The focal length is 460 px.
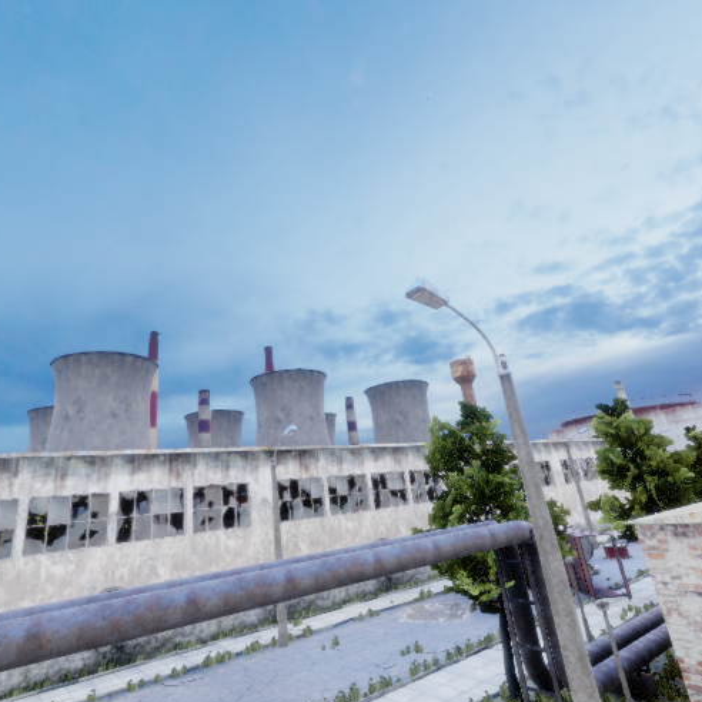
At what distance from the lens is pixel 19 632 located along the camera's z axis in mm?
6140

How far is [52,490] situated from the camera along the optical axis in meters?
22.5

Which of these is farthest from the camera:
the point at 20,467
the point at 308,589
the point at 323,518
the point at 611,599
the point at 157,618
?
the point at 323,518

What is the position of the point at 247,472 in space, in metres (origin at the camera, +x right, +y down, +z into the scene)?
(-6.74, 7.82, 29.42)

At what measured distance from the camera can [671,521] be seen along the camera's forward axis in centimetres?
1308

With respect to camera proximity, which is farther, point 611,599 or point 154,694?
point 611,599

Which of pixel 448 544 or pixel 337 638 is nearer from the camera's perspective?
pixel 448 544

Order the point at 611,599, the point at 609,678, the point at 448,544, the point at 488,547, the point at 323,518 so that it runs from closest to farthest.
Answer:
the point at 448,544 < the point at 488,547 < the point at 609,678 < the point at 611,599 < the point at 323,518

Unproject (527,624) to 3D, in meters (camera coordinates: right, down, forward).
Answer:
(5.01, 7.87, 14.10)

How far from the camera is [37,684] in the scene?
20.3 metres

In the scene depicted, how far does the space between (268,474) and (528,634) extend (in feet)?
63.7

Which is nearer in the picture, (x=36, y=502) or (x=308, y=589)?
(x=308, y=589)

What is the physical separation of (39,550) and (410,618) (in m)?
29.5

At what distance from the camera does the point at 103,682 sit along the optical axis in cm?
2047

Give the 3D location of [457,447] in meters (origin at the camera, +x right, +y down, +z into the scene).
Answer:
(3.61, 3.34, 16.37)

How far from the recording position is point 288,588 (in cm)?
868

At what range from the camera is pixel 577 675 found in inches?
326

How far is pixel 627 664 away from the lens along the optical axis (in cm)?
1467

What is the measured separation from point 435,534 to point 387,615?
17.6m

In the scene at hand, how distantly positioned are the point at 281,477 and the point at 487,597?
18517 millimetres

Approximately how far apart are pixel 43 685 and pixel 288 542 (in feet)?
44.9

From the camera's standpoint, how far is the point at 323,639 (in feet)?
78.2

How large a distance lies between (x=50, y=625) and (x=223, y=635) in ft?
73.2
